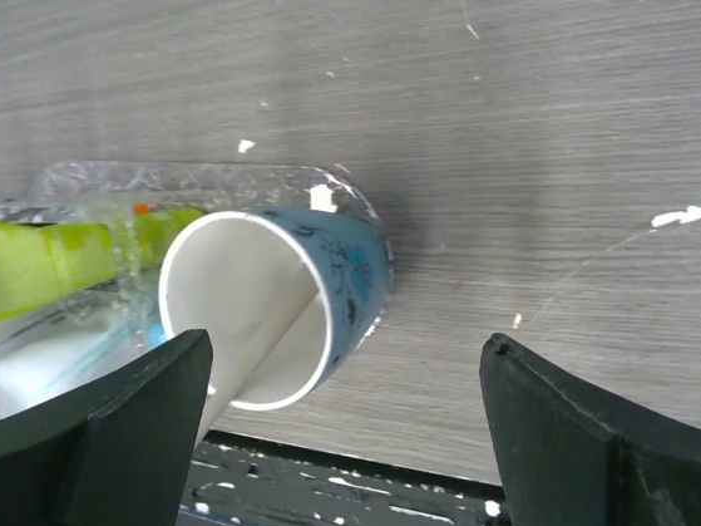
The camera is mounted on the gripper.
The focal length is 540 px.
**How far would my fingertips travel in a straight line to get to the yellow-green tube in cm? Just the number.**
16

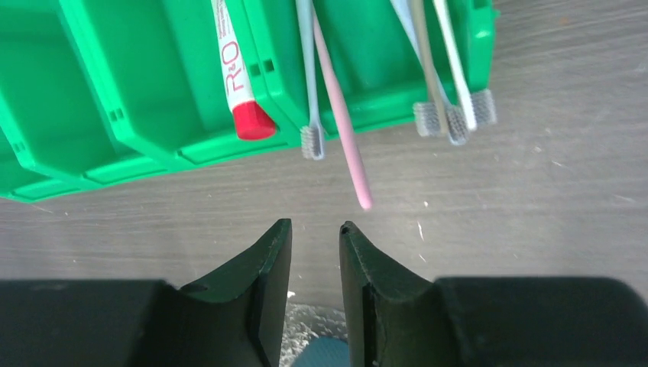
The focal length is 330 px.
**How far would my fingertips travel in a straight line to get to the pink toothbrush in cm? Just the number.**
9

